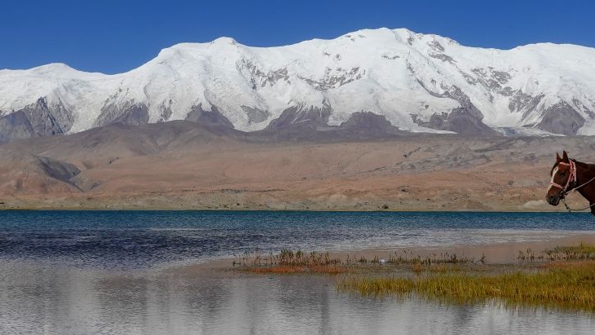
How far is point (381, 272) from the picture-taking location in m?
33.8

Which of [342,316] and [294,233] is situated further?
[294,233]

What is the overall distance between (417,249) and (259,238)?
1714 centimetres

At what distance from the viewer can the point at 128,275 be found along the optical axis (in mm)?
32743

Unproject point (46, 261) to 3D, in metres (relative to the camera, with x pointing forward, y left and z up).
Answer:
(40.63, 11.83, -4.45)

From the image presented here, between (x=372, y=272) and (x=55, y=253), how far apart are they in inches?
802

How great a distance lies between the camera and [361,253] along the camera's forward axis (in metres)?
46.1

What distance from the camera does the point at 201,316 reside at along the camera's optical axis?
834 inches

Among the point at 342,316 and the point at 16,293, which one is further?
the point at 16,293

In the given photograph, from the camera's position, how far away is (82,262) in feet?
130

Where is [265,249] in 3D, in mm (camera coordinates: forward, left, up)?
(49249, 1852, -4789)

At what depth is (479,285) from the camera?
26.2m

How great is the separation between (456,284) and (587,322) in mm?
7341

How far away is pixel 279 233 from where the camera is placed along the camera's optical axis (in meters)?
73.8

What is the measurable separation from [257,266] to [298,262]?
244cm

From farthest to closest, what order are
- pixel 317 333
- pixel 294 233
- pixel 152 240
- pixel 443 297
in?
pixel 294 233 → pixel 152 240 → pixel 443 297 → pixel 317 333

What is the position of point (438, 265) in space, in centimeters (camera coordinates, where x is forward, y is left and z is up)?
(3729, -628, -435)

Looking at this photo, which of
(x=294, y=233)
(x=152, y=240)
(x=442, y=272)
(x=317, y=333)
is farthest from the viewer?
(x=294, y=233)

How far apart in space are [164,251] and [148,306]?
25492 millimetres

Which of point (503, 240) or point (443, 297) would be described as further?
point (503, 240)

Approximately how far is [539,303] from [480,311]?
2.26 metres

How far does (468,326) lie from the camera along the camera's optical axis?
19464 mm

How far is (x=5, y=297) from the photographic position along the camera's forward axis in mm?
25580
